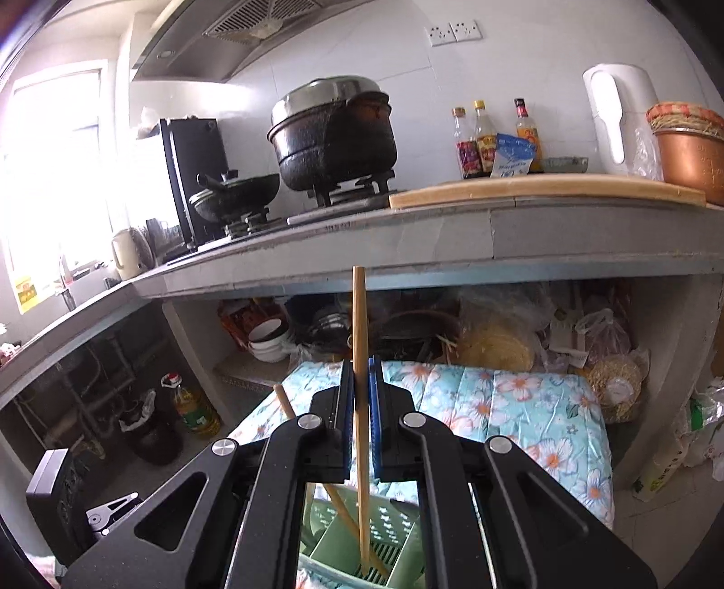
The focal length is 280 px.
Estimate the camera's range to the spot at column 465, row 428. (Unit: cm)
Answer:
31
What distance separates the spot at column 483, row 210 from the camera? (Unit: cm)
Answer:
28
Is the spot at column 380, row 136 at less than 24 centimetres from the camera? True or false?
Answer:
False.
Where along the depth axis is the spot at column 235, row 194, counting from the camera? (Unit: cm)
Answer:
70
what depth is the spot at column 154, row 376 at
(Unit: cm)
Answer:
107
Report the depth value at the spot at column 207, row 104. (Unit: cm)
Answer:
101
Find the depth of the spot at column 467, row 340. (Unit: cm)
Answer:
59
How far are the spot at column 235, row 194 and the spot at column 154, row 376 from each other? (Unit: cm)
Answer:
102
